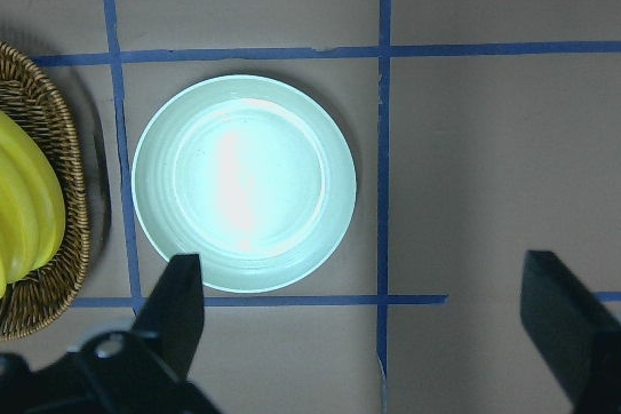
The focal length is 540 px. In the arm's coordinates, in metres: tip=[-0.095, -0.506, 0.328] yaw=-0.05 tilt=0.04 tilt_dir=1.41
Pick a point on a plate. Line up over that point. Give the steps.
Plate: pixel (243, 180)
Spot straight below the gripper: (342, 121)
Offset right in the image ~ -0.090 m
Offset up in the image ~ -0.053 m
Image right, in the arm's axes = (cos(yaw), sin(yaw)) = (cos(-0.05), sin(-0.05)) = (0.999, -0.050)
Image up, in the arm's axes = (-sin(yaw), cos(yaw)) = (0.050, 0.999)
Move = offset right * image right + offset up * image up = -0.090 * (0.999, -0.050) + (-0.053) * (0.050, 0.999) = (-0.093, -0.048) m
Goal = tip + move = (-0.095, -0.506) + (-0.093, -0.048) = (-0.188, -0.554) m
Length of the move = sqrt((-0.093)**2 + (-0.048)**2) = 0.105 m
Already lined up (within 0.02 m)? 0.105 >= 0.02, so no
